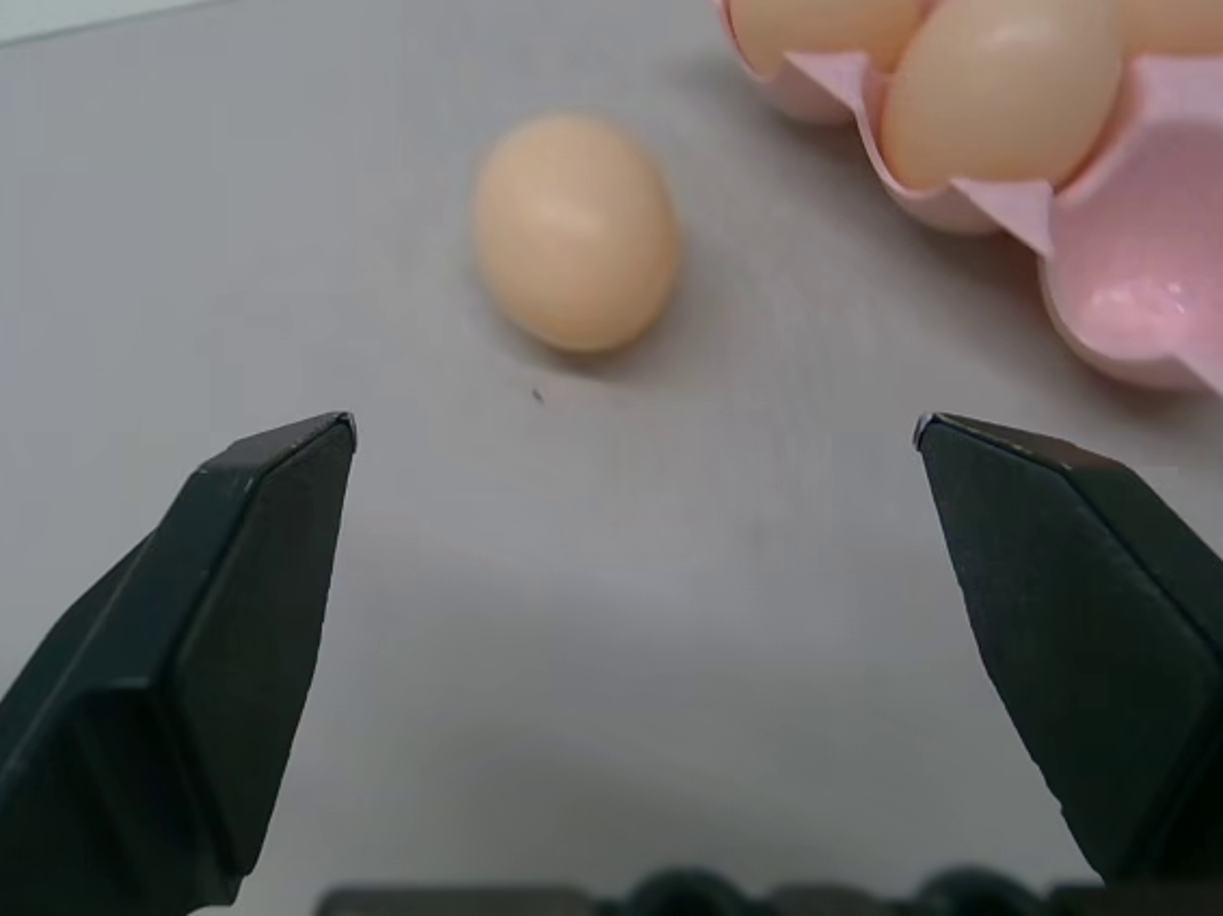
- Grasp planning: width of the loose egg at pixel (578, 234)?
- Something like 0.04 meters.
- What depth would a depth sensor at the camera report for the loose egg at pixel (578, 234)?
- I'd say 0.15 meters.
